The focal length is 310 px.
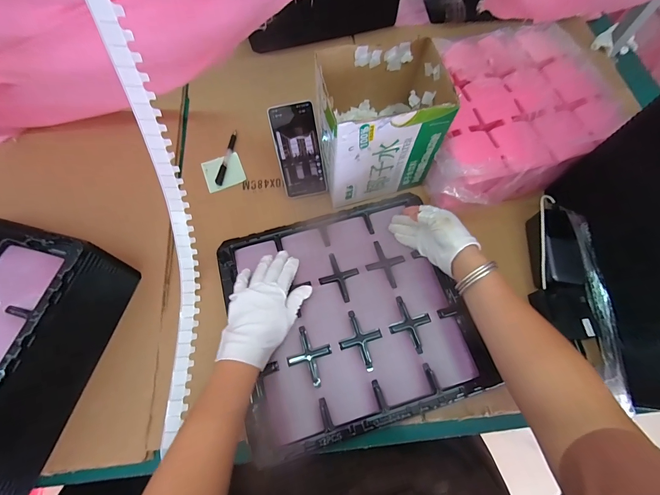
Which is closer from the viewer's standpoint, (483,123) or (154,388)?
(154,388)

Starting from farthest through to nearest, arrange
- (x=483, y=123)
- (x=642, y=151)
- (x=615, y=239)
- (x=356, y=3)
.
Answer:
(x=356, y=3) > (x=483, y=123) > (x=615, y=239) > (x=642, y=151)

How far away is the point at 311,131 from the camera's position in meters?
0.54

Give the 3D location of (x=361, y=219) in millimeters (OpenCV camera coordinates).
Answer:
(56, -51, 570)

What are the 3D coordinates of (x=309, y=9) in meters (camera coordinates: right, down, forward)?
(-0.047, -0.542, 0.707)

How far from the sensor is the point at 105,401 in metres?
0.47

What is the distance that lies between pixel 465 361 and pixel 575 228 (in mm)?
292

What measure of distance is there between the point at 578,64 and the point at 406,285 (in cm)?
52.4

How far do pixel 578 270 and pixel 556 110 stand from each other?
27.9 cm

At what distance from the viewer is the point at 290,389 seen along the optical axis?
1.496 feet

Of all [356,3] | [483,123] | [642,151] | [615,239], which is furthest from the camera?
[356,3]

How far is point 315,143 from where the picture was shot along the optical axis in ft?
1.79

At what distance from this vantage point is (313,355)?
18.63 inches

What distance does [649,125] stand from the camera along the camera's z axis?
42.3 centimetres

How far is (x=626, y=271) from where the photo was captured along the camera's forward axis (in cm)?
46.0

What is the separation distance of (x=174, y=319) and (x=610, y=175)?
2.359 ft

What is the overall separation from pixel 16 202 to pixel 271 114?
61.5 cm

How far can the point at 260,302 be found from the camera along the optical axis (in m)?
0.46

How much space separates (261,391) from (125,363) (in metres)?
0.23

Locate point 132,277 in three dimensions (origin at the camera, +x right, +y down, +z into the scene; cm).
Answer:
(-33.4, 5.1, 52.3)

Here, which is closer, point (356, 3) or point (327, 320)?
point (327, 320)

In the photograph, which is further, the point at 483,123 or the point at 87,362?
the point at 483,123

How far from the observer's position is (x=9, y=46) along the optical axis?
0.49 meters
